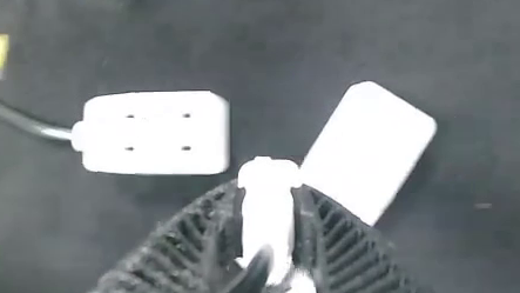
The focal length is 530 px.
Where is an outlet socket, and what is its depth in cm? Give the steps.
Position in the image: (153, 133)
Edges: (71, 132), (229, 132)
Size in pixels = 229 − 71 = 158 px
True size ≈ 5.9 cm
Distance from the camera = focal length × true size / size in pixels = 530 × 5.9 / 158 = 19.8 cm
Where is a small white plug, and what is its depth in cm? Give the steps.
Position in the image: (267, 213)
Edges: (242, 217), (293, 224)
Size in pixels = √((293 − 242)² + (224 − 217)²) = 51 px
True size ≈ 1.2 cm
Distance from the camera = focal length × true size / size in pixels = 530 × 1.2 / 51 = 12.5 cm
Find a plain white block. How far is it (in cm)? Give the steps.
Position in the image: (369, 150)
Edges: (326, 123), (407, 175)
Size in pixels = √((407 − 326)² + (175 − 123)²) = 96 px
True size ≈ 3.3 cm
Distance from the camera = focal length × true size / size in pixels = 530 × 3.3 / 96 = 18.2 cm
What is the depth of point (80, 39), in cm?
22.0
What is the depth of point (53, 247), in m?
0.21
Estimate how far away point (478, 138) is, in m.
0.19
